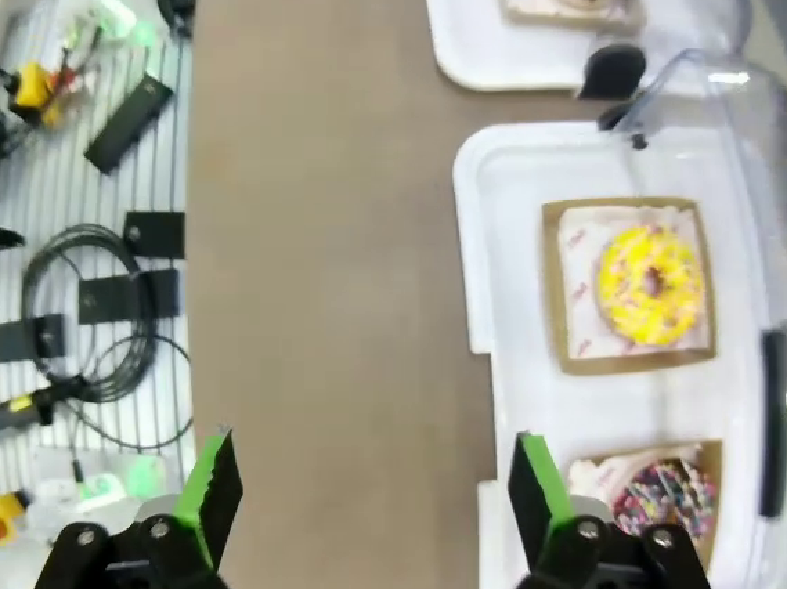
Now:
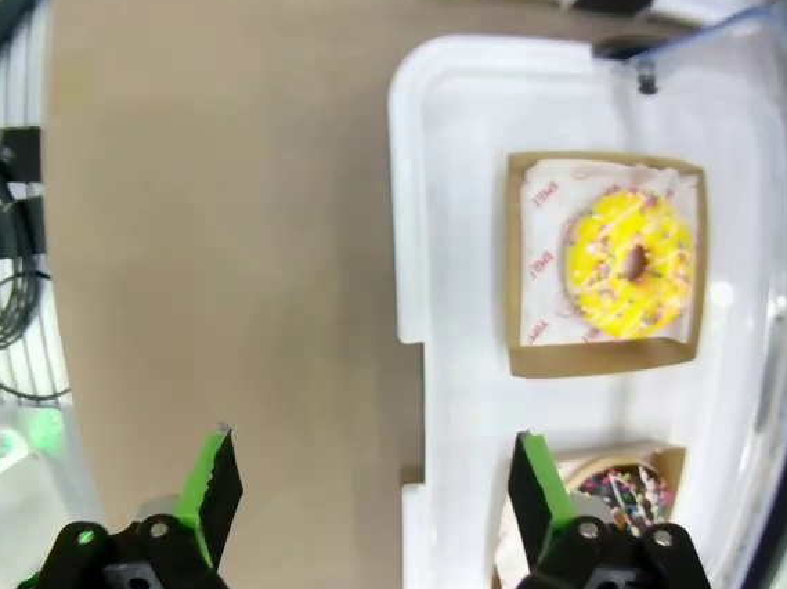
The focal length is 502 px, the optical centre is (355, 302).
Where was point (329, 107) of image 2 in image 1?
[410, 183]
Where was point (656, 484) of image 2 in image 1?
[699, 474]
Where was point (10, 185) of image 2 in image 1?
[136, 258]
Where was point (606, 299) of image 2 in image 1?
[630, 308]
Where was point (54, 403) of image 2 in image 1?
[156, 452]
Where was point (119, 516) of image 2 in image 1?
hidden
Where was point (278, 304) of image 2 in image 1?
[374, 332]
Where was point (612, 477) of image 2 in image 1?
[657, 468]
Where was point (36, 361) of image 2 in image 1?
[143, 415]
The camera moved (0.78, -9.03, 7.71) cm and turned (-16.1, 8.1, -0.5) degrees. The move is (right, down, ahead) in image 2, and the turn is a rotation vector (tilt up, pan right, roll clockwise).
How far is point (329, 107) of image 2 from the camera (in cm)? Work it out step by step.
Same point in image 1: (410, 183)
Lens distortion: too large to triangulate
Depth ≈ 29.2 cm
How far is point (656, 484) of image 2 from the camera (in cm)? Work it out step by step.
Same point in image 1: (699, 474)
Lens distortion: too large to triangulate
Depth ≈ 29.8 cm
